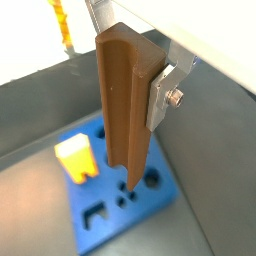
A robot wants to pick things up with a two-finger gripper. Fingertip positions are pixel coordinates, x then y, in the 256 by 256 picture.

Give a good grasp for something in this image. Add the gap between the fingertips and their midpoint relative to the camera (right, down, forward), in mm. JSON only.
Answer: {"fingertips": [[58, 165], [95, 145]], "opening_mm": 78, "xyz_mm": [-96, 42, 314]}

